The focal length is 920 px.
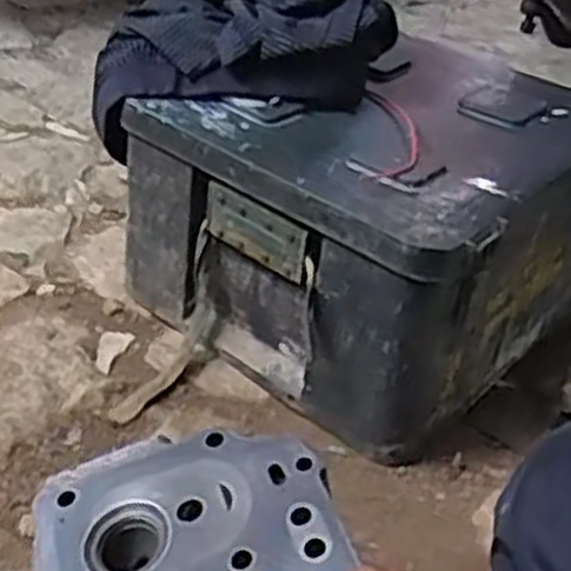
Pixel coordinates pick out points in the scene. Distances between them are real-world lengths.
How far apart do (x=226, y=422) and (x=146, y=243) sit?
0.650 ft

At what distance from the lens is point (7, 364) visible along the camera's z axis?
85.8 cm

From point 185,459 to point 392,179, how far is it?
303 mm

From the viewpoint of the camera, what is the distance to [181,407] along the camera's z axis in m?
0.854

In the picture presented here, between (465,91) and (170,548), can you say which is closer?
(170,548)

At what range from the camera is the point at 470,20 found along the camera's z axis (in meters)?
2.029

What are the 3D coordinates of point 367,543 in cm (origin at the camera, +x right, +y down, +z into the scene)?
(6.3, 19.6, 73.5)

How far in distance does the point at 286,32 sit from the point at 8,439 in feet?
1.440

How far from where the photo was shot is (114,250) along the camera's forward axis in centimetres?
106.5

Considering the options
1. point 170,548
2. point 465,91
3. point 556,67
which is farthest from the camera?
point 556,67

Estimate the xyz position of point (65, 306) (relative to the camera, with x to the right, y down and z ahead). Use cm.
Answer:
(-23.1, 2.1, 96.0)

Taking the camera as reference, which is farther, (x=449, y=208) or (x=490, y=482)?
(x=490, y=482)

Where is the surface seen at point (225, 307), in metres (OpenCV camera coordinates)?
(-0.059, 0.021, 0.894)

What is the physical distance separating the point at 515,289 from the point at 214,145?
0.303 m

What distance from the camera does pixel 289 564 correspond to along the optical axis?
516 millimetres

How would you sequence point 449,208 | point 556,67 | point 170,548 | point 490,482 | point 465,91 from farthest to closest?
1. point 556,67
2. point 465,91
3. point 490,482
4. point 449,208
5. point 170,548

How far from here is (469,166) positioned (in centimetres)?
79.5

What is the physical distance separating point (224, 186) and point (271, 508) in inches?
13.32

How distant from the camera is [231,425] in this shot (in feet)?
2.761

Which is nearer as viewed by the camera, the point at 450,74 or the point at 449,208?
the point at 449,208

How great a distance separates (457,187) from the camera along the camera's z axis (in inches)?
29.74

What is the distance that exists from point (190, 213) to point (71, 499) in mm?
342

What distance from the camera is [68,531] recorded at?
0.560m
